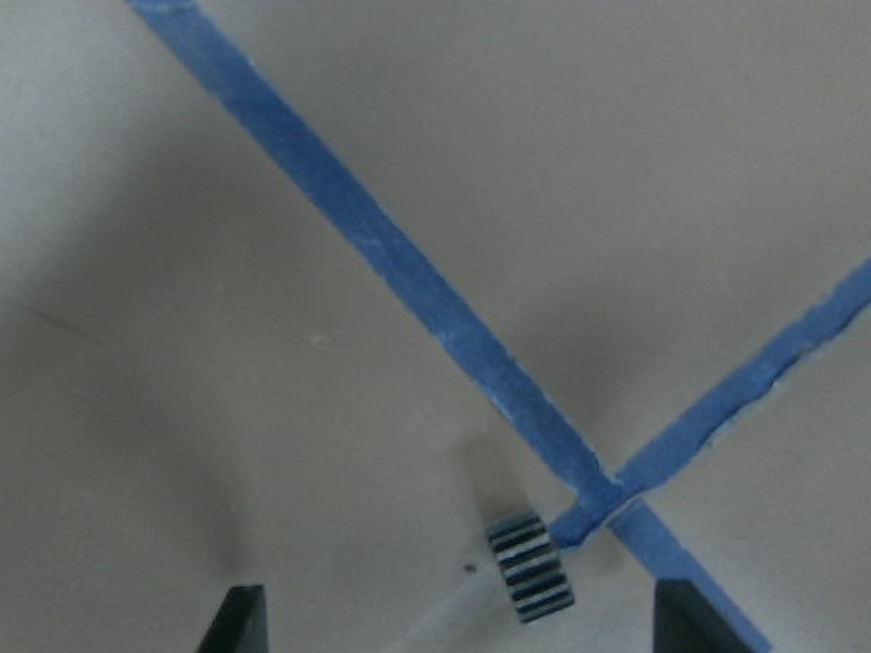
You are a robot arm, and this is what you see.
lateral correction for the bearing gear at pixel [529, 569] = right
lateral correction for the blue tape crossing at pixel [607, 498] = right
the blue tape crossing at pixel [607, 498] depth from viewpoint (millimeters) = 155
